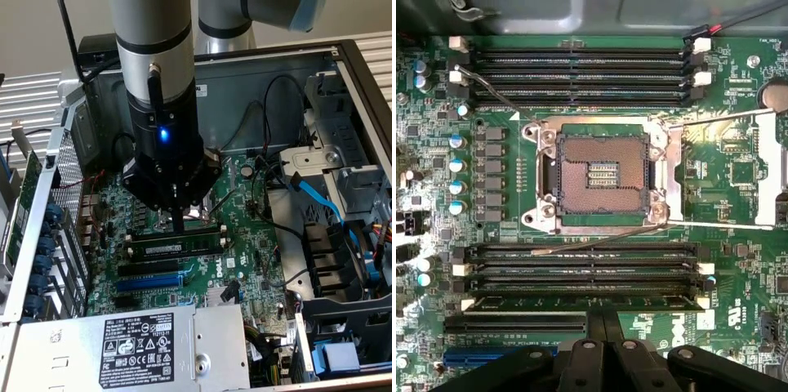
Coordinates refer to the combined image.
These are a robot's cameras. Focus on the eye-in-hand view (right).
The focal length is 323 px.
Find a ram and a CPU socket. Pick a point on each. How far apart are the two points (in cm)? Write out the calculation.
Ram: pixel (530, 302), depth ≈ 19.2 cm
CPU socket: pixel (598, 174), depth ≈ 20.7 cm
Offset in the image plane ≈ 8.8 cm
Depth offset = 20.7 − 19.2 = 1.5 cm
Distance = √(offset in the image plane² + depth offset²) = √(8.8² + 1.5²) = 8.9 cm
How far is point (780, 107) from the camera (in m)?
0.205
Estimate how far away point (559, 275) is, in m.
0.207
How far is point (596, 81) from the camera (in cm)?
20.6
